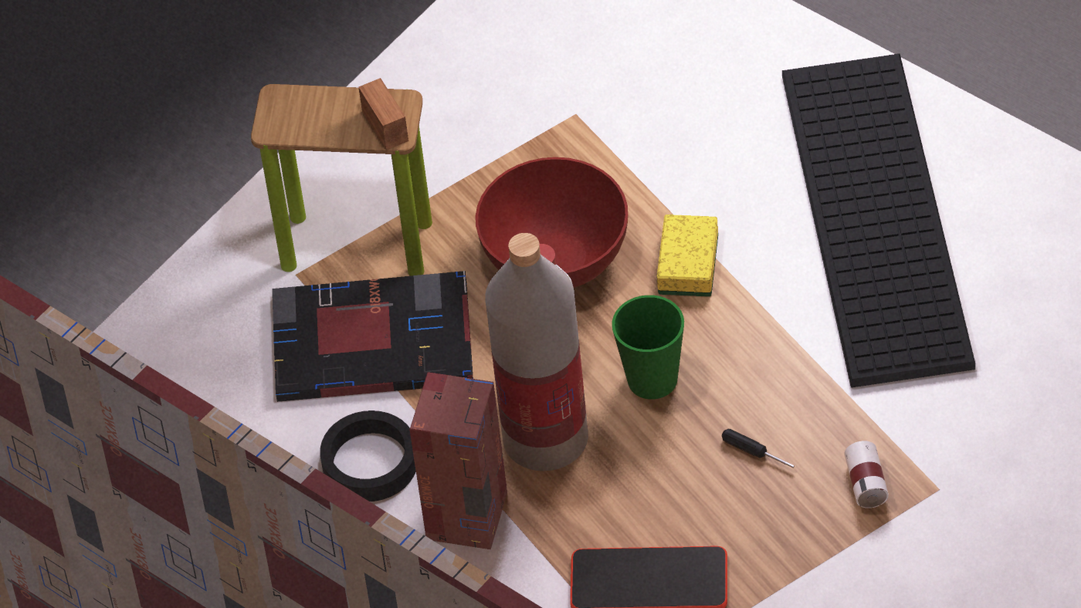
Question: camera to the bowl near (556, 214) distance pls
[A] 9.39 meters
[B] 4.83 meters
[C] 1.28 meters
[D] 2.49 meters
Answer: B

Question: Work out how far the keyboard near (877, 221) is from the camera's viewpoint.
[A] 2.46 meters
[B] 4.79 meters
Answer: B

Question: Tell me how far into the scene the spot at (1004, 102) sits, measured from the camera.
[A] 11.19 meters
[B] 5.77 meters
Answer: B

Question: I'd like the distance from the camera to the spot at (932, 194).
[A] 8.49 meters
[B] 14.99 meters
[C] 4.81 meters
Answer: C

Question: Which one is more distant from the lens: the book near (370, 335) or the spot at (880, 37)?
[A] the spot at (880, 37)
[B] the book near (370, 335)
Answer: A

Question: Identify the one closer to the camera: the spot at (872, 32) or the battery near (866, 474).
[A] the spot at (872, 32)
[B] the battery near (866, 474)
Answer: B

